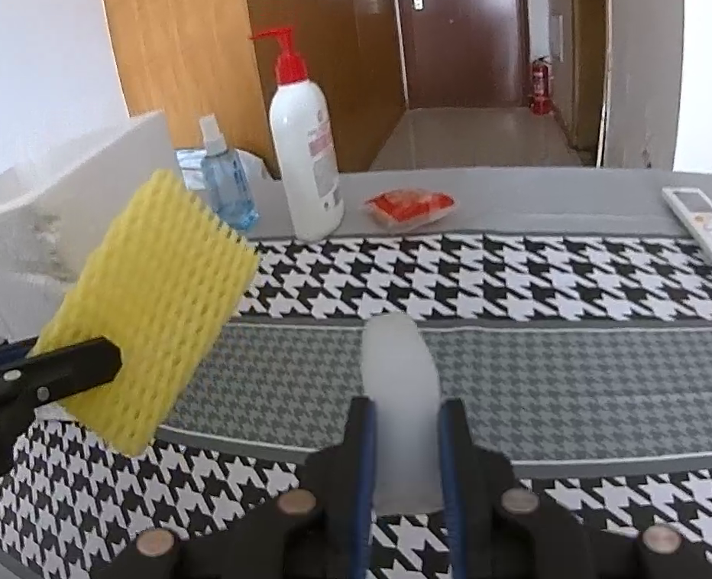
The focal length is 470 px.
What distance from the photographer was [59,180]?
0.207 meters

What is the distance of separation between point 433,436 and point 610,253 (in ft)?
1.011

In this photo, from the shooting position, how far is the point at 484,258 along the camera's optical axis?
14.57 inches

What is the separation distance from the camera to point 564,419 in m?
0.229

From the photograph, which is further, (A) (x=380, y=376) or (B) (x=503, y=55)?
(B) (x=503, y=55)

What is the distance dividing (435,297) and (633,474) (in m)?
0.190

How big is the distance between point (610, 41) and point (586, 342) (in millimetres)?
1915

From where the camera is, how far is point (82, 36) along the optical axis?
1.245 meters

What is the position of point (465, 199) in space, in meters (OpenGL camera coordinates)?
(0.112, 0.093, -0.468)

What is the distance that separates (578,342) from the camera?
27.5 cm

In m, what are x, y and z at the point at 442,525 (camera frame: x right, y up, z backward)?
(0.038, -0.109, -0.195)

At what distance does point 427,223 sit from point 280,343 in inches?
6.87

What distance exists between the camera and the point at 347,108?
2.262 metres

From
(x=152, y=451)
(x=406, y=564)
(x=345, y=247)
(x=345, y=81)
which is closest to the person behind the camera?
(x=406, y=564)

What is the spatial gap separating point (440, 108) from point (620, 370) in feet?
12.294

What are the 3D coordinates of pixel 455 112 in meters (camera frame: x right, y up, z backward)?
(0.771, 1.416, -3.487)

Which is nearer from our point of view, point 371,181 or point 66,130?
point 371,181

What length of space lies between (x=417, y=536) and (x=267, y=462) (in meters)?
0.093

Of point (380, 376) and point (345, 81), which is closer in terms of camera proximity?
point (380, 376)

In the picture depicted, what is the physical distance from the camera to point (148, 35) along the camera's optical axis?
4.430 feet

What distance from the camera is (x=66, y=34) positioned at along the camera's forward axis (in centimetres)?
117.0

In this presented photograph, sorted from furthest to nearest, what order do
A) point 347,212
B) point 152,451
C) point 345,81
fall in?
point 345,81, point 347,212, point 152,451

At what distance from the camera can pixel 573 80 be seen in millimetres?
2362
